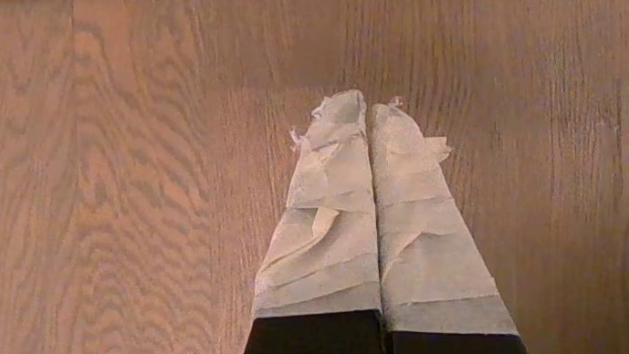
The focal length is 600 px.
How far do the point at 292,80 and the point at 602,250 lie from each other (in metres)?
0.36

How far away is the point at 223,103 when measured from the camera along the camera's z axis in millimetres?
600

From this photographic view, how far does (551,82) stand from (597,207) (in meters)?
0.13

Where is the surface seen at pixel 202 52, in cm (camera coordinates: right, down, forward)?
(-11.5, -12.7, 59.6)

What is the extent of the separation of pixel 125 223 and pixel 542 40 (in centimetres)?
46.3

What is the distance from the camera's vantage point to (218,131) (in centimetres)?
60.2

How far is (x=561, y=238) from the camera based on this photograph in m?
0.60

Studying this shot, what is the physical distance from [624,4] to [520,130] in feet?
0.53

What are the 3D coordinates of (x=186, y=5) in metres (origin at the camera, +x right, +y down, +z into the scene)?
(-0.131, -0.176, 0.592)

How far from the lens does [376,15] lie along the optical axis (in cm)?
58.7

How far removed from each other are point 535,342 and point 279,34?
0.41 m

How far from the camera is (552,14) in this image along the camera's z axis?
583 millimetres

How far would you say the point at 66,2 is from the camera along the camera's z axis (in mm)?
594

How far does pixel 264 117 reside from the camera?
1.967 feet

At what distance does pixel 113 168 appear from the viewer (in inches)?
23.97

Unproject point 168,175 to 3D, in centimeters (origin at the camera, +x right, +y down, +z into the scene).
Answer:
(-15.1, -0.2, 60.8)

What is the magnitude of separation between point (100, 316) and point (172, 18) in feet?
1.05

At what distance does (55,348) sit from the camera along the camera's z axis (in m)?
0.63
